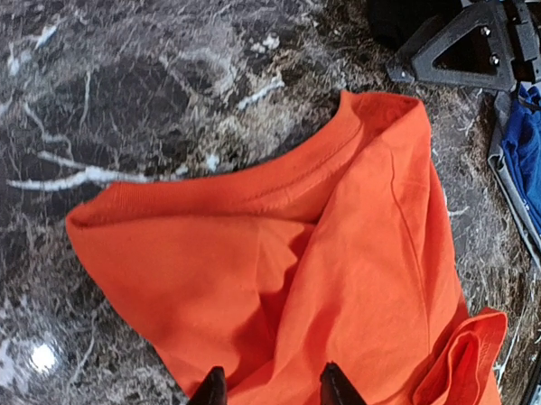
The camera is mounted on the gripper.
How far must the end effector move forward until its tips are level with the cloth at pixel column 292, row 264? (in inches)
Approx. 2.7in.
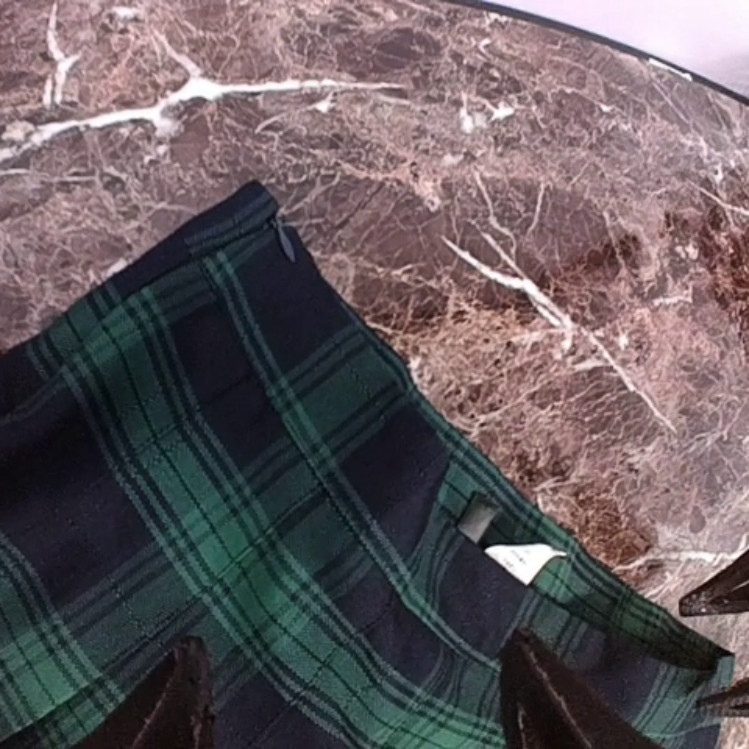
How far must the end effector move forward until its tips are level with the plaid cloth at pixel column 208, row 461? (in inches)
Approx. 3.4in.
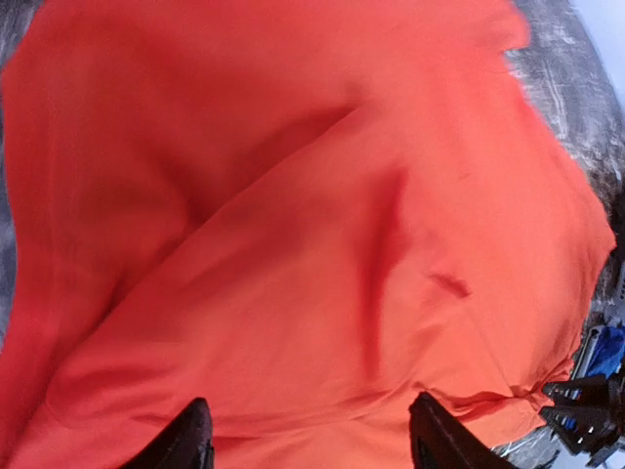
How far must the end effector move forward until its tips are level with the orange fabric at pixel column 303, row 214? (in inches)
Approx. 3.1in.
